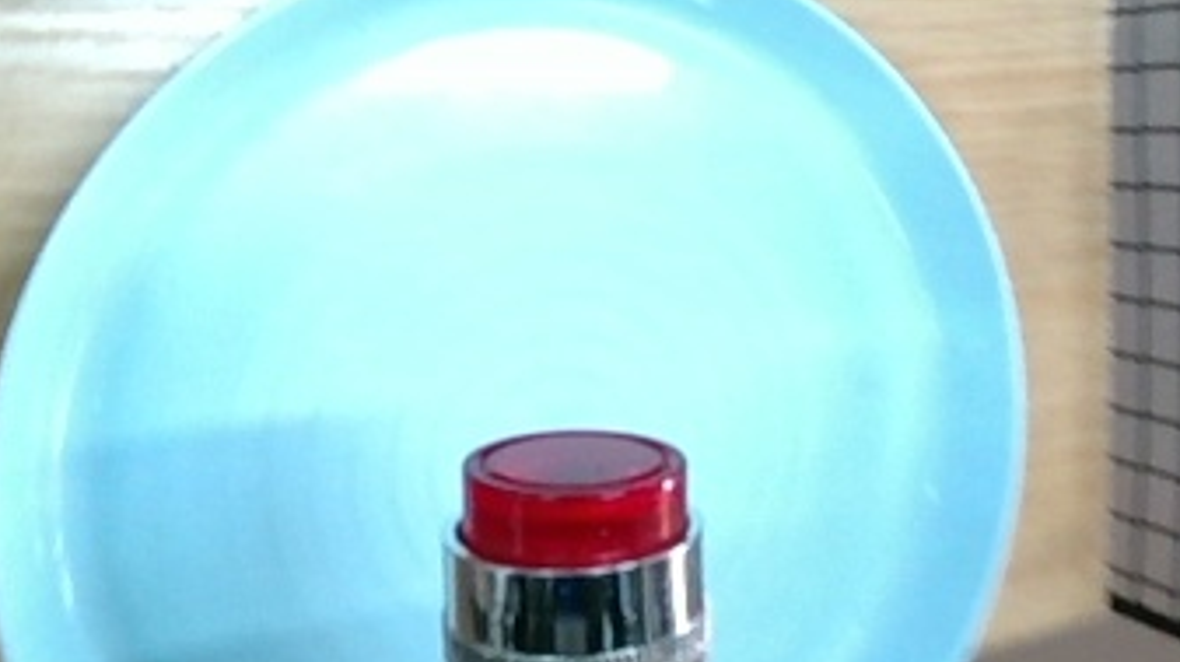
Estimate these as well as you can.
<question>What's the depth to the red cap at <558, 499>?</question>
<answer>134 millimetres</answer>
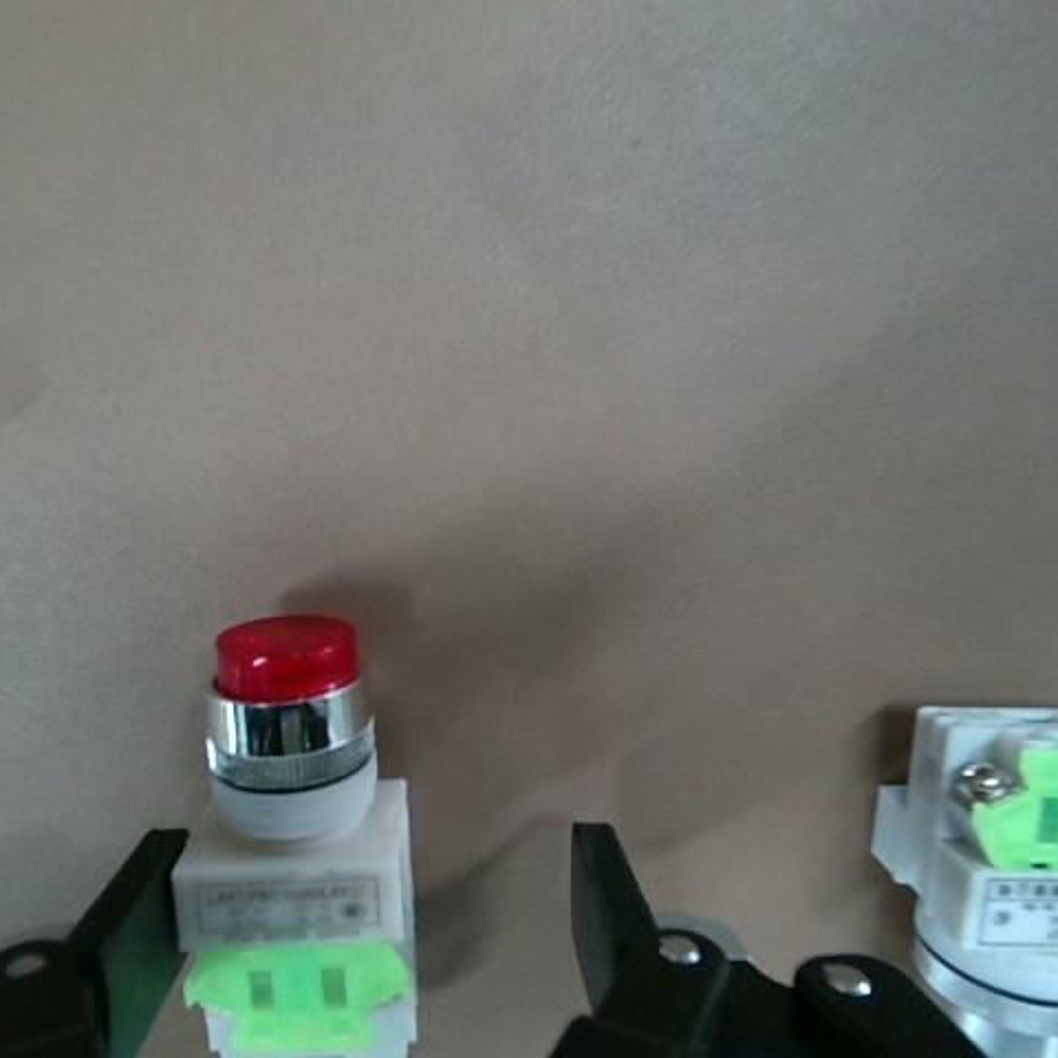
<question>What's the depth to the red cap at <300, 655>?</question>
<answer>136 millimetres</answer>
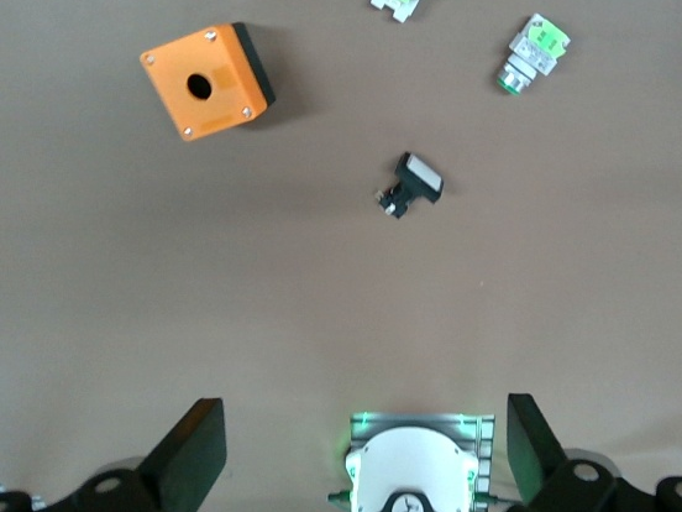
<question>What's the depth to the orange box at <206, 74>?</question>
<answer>385 millimetres</answer>
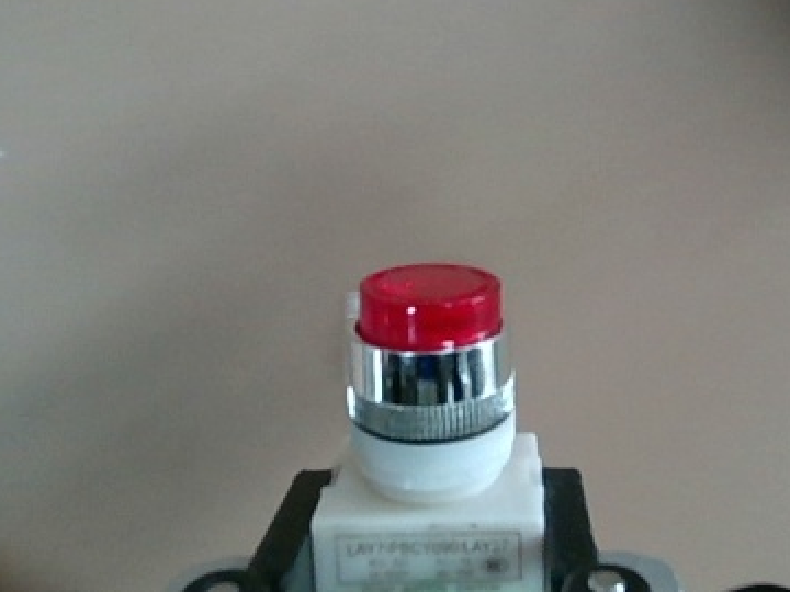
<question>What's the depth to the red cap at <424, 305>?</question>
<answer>134 millimetres</answer>
